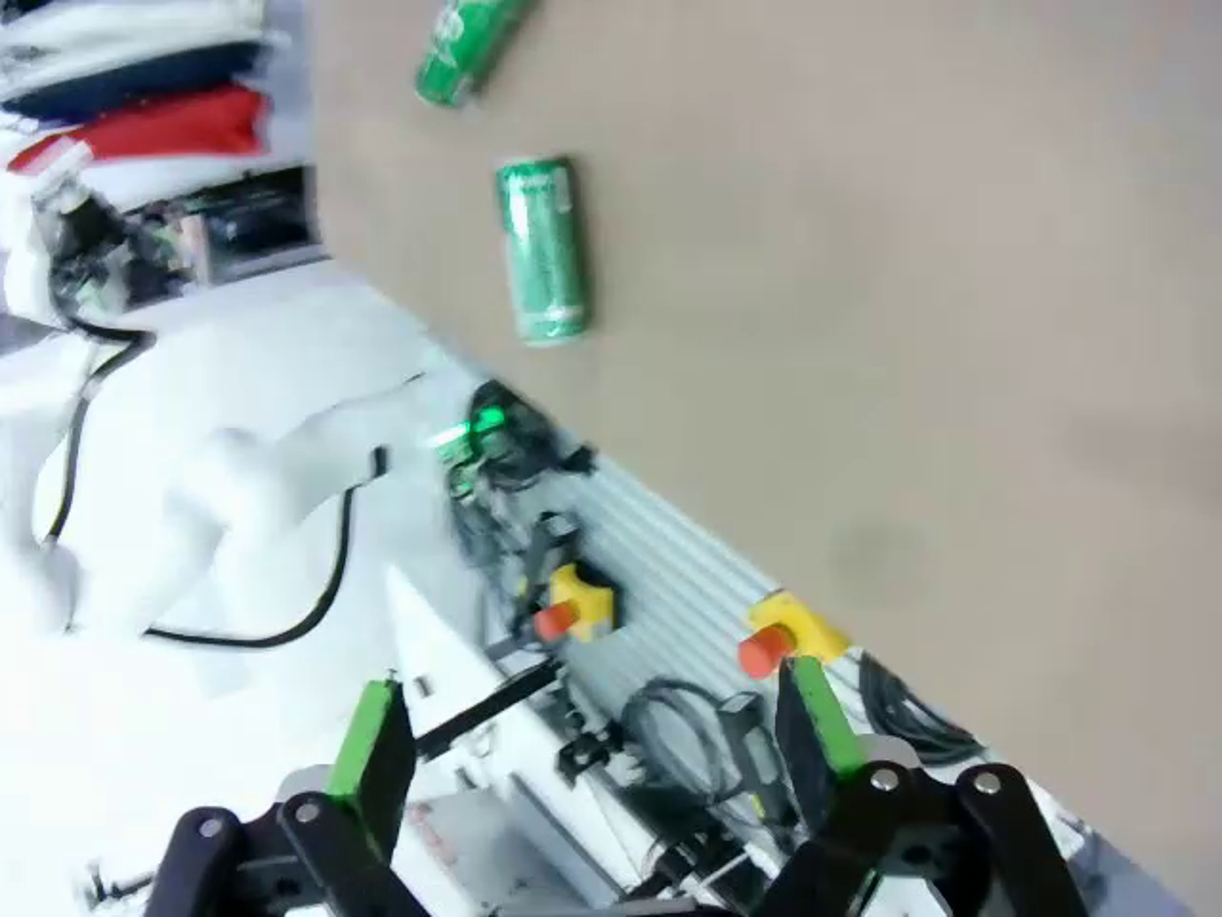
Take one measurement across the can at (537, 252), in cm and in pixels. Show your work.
Physical span: about 5.1 cm
Edge pixels: (506, 256), (578, 247)
Span in the image = sqrt((578 - 506)^2 + (256 - 247)^2) = 73 px
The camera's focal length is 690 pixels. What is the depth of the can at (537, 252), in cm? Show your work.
Distance = focal length * physical span / span in the image = 690 * 5.1 / 73 = 48.2 cm
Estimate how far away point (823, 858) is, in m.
0.078
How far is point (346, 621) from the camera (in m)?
2.415
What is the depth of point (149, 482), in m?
1.670
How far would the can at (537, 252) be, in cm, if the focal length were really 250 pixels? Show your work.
Distance = focal length * physical span / span in the image = 250 * 5.1 / 73 = 17.5 cm
